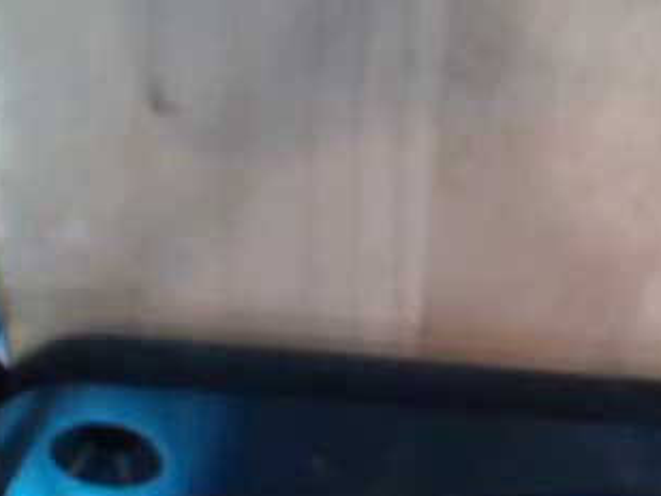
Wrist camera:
From where the picture was taken, pixel (576, 114) is about 10.5 centimeters away.
From pixel (349, 420) to pixel (315, 264) it is 1.8 centimeters.
The depth of pixel (172, 285) is 12.5 centimeters.
Weighing pixel (227, 127) against pixel (315, 450) for camera distance, the nearer is pixel (227, 127).
The distance from the camera to pixel (315, 264) is 12.1 centimeters.
Straight-line distance, pixel (172, 285) to pixel (426, 90): 3.4 centimeters.
The z-distance from the camera to pixel (349, 420) is 12.9 centimeters.
